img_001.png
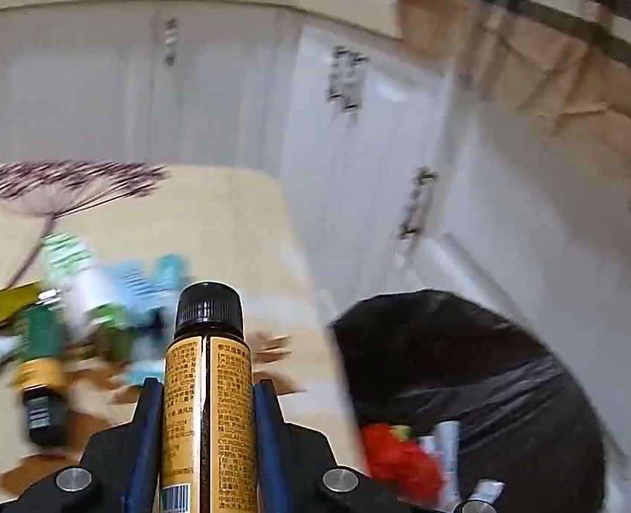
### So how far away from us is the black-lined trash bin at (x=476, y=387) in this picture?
0.418 m

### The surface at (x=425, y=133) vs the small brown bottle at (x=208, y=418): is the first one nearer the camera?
No

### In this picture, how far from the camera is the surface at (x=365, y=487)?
0.078 m

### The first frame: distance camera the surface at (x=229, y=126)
1.145 m

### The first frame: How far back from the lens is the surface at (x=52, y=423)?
0.153 m

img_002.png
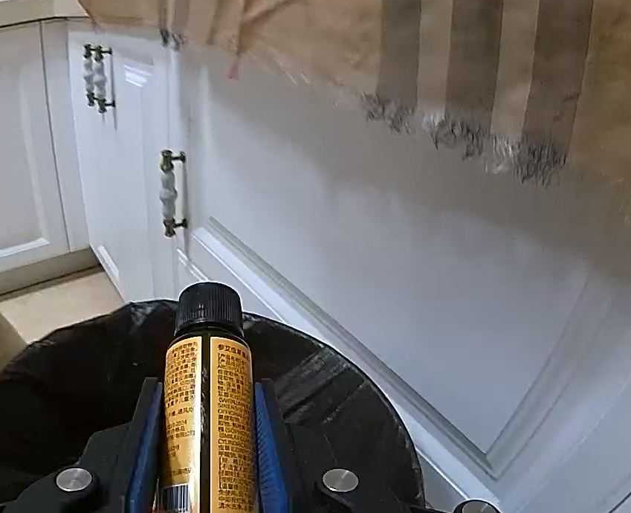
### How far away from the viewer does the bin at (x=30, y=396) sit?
0.254 m

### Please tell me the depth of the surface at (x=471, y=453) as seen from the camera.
0.302 m

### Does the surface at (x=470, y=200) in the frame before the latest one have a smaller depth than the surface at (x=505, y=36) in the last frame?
No

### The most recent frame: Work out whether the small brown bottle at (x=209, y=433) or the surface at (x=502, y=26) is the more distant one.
The surface at (x=502, y=26)

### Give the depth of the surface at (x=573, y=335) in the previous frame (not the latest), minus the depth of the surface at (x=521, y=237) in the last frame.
0.195 m

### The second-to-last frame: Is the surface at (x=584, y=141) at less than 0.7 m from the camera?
Yes

